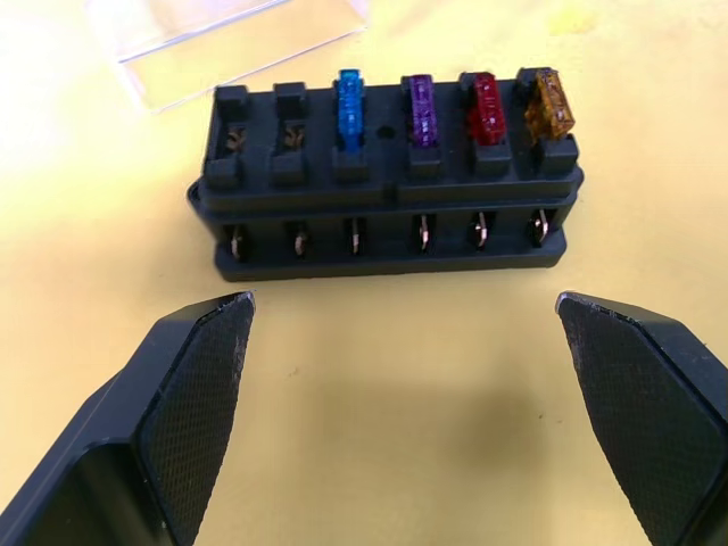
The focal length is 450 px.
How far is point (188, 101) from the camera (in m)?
0.157
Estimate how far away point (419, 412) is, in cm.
10.8
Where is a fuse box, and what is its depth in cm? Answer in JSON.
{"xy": [387, 171], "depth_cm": 10.8}
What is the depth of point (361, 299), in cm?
12.4
